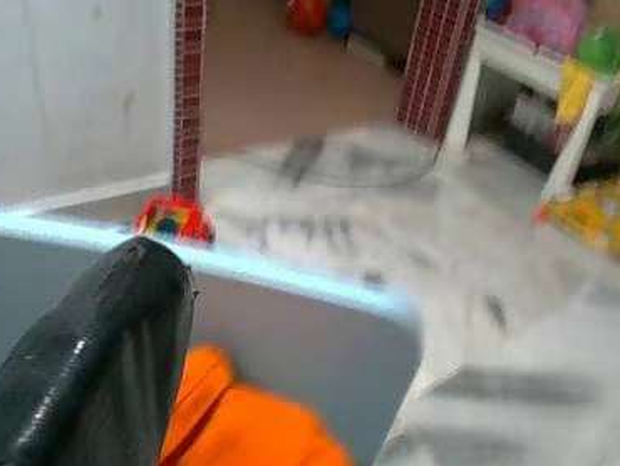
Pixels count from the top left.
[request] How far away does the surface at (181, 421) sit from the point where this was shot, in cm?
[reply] Depth: 39.2 centimetres.
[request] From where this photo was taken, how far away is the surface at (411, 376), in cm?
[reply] Approximately 45.7 centimetres.
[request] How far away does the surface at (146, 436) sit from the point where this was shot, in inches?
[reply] Its depth is about 3.2 inches.
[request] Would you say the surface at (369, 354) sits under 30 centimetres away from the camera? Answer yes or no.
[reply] no
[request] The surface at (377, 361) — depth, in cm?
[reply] 45.4 centimetres from the camera.
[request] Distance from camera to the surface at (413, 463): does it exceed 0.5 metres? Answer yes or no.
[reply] yes
